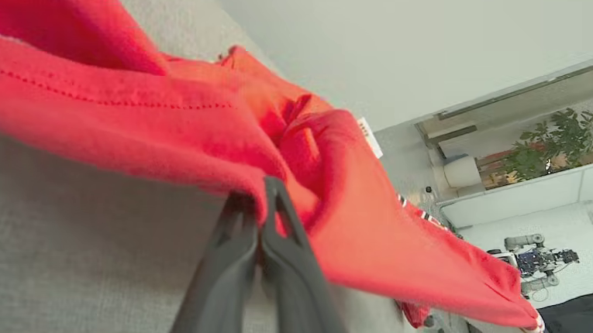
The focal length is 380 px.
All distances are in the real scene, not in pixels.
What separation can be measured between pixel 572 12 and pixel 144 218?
2.856 ft

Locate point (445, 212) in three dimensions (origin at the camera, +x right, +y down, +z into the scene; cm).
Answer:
(124.2, 39.1, 337.3)

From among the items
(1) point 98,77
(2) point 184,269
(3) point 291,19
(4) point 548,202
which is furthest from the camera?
(4) point 548,202

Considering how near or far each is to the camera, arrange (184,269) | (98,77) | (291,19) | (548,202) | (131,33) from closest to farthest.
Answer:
1. (98,77)
2. (131,33)
3. (184,269)
4. (291,19)
5. (548,202)

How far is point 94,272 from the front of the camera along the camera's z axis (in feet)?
0.491

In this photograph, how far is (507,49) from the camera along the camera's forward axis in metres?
0.816

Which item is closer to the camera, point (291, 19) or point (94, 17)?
point (94, 17)

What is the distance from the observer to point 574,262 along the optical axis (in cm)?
301.0

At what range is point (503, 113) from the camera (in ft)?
13.245

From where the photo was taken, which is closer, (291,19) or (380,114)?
(291,19)

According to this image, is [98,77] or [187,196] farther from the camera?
[187,196]

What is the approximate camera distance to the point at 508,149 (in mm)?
4336

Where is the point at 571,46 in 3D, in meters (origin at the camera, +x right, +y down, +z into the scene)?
(0.549, -0.241, 0.820)

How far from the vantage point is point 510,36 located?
30.95 inches

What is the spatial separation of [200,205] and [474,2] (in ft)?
2.275

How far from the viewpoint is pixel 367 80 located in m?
0.860

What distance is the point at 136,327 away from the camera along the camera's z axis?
0.162 meters

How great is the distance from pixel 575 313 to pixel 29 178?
1978 millimetres

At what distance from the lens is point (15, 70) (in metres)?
0.116

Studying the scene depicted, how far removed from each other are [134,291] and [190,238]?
0.045 meters

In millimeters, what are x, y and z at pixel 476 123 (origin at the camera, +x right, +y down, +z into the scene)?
(1826, -440, 4138)

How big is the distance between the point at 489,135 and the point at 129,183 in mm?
4690

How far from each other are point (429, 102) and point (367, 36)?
0.277m
